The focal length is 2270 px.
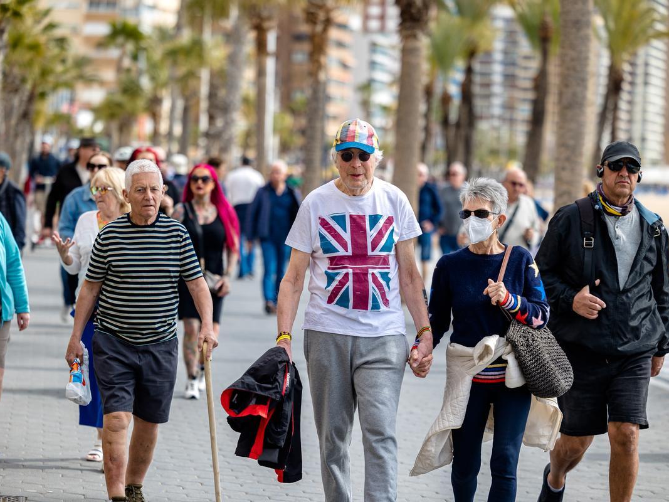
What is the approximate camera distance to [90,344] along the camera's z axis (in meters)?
12.8

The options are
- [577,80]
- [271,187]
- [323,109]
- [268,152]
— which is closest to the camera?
[577,80]

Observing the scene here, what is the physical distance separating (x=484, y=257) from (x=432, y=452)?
0.92 m

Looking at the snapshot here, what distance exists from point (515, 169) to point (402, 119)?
1132cm

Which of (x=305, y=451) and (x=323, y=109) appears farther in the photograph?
(x=323, y=109)

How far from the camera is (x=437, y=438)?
10.3 m

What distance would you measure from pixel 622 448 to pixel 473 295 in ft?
4.03

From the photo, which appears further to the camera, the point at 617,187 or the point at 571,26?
the point at 571,26

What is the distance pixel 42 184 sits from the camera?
51031 mm

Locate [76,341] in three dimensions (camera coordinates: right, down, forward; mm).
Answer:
(-1274, 447, 11193)

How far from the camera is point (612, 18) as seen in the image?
77.2 m

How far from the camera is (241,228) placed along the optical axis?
3691 centimetres

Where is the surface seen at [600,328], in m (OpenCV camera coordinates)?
(1.29, 0.38, 10.99)

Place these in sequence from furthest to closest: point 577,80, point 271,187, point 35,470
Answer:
1. point 271,187
2. point 577,80
3. point 35,470

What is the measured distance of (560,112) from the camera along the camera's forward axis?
83.4 ft

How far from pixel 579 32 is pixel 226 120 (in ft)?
142

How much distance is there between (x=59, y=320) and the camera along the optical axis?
1033 inches

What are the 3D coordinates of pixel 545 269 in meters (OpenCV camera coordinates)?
(1.07, 0.09, 11.47)

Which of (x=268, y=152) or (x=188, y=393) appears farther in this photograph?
(x=268, y=152)

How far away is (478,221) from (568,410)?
150 cm

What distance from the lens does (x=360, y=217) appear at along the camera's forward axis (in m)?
10.2

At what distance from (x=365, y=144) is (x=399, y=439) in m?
5.84

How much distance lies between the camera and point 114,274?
10935mm
